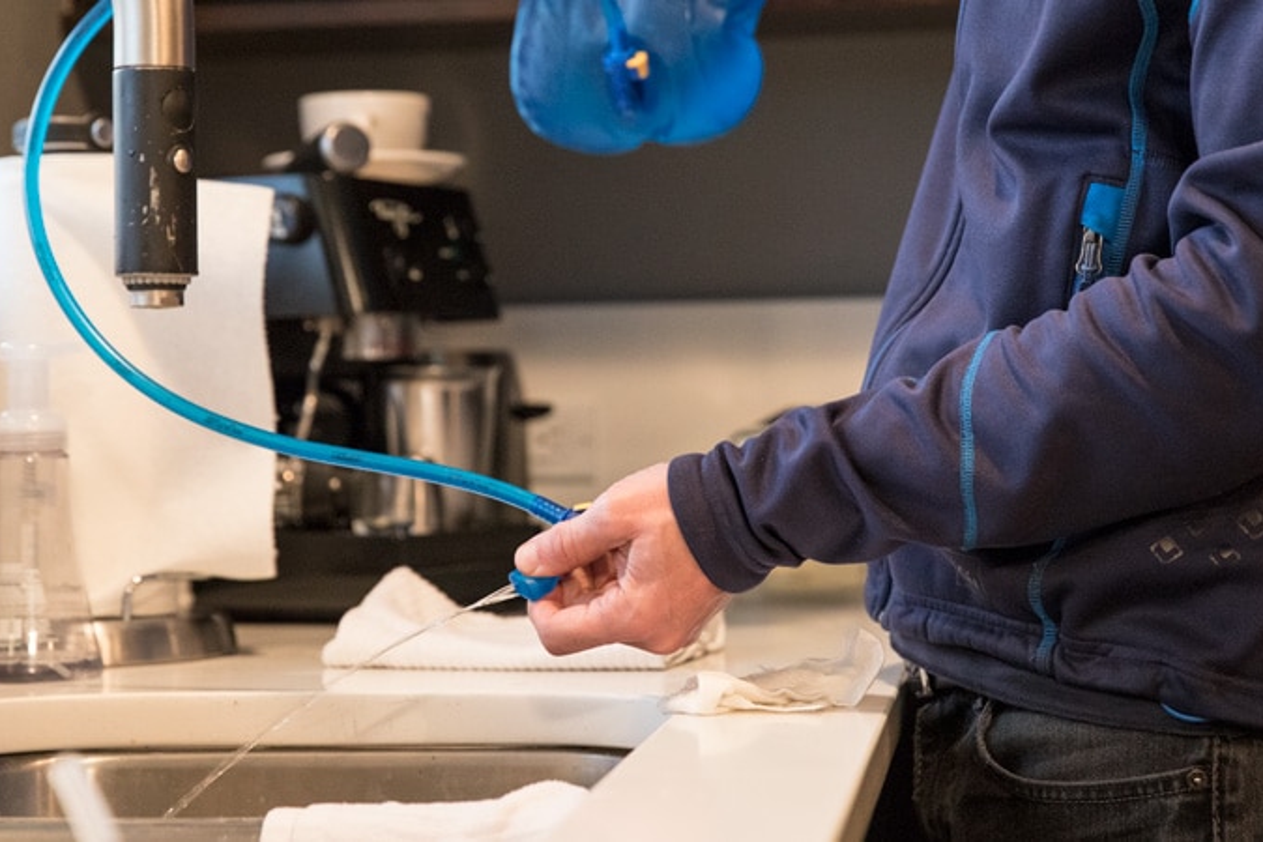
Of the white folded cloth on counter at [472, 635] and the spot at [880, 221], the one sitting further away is the spot at [880, 221].
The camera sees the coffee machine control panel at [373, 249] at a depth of 203 centimetres.
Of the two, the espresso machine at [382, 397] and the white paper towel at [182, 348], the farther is the espresso machine.
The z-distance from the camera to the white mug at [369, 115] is 219 centimetres.
